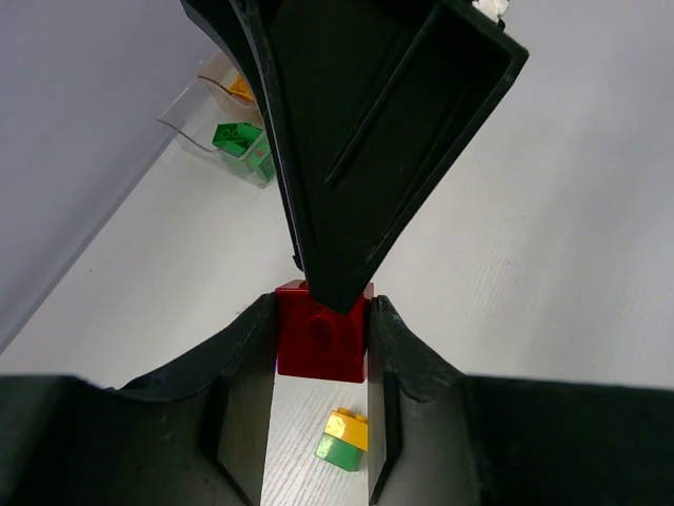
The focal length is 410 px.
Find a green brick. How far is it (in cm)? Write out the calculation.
Location: (333, 450)
Edge pixels: (319, 444), (359, 462)
Size in the image = sqrt((359 - 319)**2 + (462 - 444)**2) = 44 px
Physical size ~ 3.6 cm
Distance from the camera = focal length * physical size / size in the image = 410 * 3.6 / 44 = 33.5 cm
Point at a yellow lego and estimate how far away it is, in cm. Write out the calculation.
Location: (344, 426)
Edge pixels: (344, 440), (356, 415)
Size in the image = sqrt((356 - 344)**2 + (440 - 415)**2) = 28 px
Physical size ~ 2.2 cm
Distance from the camera = focal length * physical size / size in the image = 410 * 2.2 / 28 = 32.2 cm
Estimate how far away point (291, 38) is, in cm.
9.8
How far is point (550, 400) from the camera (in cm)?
3.3
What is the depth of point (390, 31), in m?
0.100
